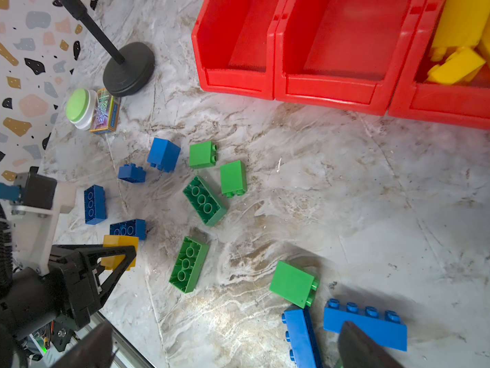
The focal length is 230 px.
(1) Can I get the width of the green square brick at (232,172)? (Unit: millimetres)
Solution: 35 mm.
